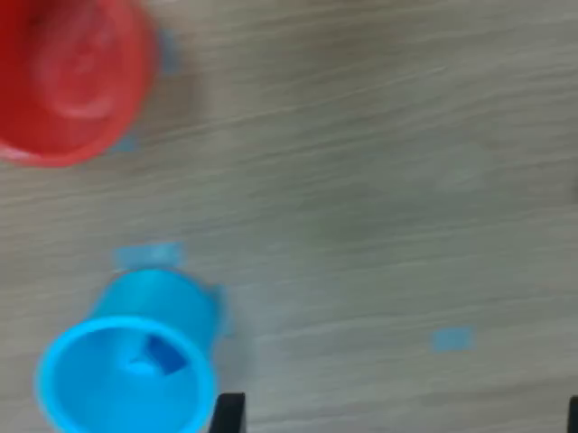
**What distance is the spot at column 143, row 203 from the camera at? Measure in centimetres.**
Its depth is about 35.4 cm.

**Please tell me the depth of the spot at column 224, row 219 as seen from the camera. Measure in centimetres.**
About 35.9 cm from the camera.

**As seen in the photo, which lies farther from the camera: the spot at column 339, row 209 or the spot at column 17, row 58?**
Farther: the spot at column 339, row 209

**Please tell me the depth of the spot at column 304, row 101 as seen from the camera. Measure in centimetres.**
Looks like 32.8 cm.

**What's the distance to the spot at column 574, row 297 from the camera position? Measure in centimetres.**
I'd estimate 38.3 cm.

